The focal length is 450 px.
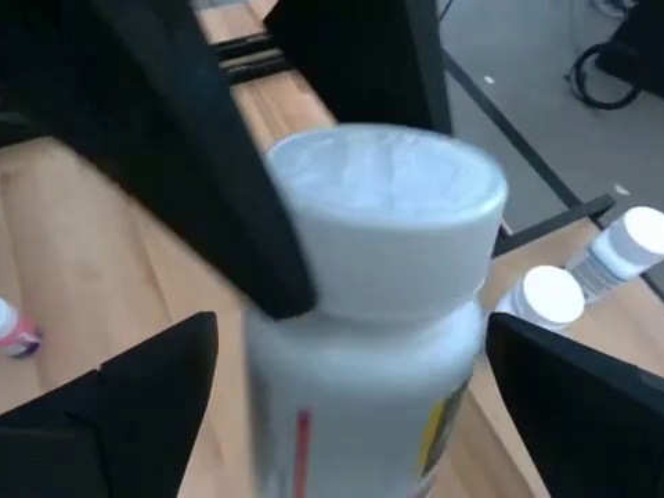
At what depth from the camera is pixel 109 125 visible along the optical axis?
0.060m

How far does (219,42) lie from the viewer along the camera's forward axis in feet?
2.308

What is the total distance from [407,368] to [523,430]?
1.37 inches

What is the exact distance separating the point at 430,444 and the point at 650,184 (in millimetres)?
2182

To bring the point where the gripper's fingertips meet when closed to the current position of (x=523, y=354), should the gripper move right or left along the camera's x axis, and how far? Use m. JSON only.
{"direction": "right", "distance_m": 0.032}

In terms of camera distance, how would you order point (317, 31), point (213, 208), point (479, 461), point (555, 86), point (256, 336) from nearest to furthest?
point (213, 208) → point (256, 336) → point (317, 31) → point (479, 461) → point (555, 86)

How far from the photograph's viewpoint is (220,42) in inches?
27.70

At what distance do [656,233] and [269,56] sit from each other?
1.865 feet

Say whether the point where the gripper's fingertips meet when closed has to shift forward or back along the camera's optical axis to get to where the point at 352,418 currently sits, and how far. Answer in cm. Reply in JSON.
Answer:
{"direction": "back", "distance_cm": 2.9}

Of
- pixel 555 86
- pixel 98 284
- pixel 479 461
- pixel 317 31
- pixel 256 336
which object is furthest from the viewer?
pixel 555 86

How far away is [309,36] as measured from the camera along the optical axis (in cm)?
11.8

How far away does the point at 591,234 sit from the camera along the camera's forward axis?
405 mm

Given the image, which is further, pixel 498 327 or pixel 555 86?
pixel 555 86

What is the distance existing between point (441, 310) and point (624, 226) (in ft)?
1.016

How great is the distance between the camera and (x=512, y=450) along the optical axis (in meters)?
0.314

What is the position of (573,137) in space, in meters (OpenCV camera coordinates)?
(1.021, -0.471, 1.933)

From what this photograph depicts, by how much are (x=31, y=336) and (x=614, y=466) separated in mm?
492

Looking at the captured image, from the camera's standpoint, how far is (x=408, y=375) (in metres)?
0.077

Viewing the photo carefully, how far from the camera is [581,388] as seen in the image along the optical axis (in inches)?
2.96

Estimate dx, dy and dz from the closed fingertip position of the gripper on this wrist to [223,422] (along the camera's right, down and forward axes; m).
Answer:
(-0.113, 0.151, 0.325)

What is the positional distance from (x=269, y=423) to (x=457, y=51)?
2.346m

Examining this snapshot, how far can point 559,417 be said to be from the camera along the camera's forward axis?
8.1cm

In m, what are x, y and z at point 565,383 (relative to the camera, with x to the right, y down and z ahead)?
(0.040, 0.023, 0.079)

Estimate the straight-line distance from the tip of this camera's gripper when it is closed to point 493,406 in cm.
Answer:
26.1

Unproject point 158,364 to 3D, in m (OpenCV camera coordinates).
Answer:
(-0.029, 0.020, 0.074)

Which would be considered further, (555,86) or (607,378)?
(555,86)
